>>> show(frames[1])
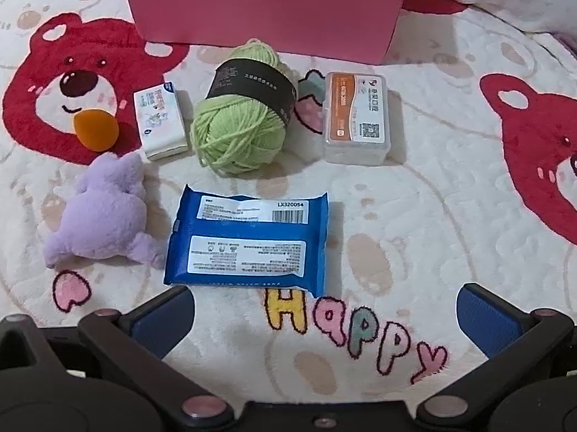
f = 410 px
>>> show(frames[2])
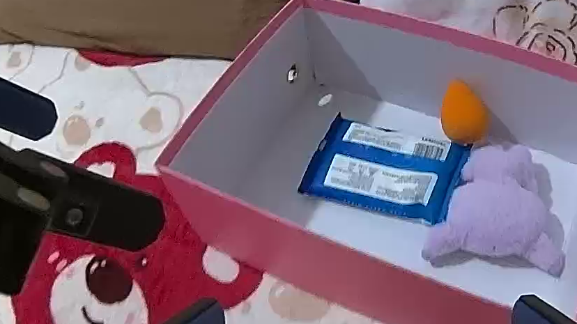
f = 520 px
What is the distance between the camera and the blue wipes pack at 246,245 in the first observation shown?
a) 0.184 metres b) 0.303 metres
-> b)
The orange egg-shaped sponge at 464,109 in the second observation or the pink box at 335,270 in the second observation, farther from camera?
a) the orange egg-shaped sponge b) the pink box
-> a)
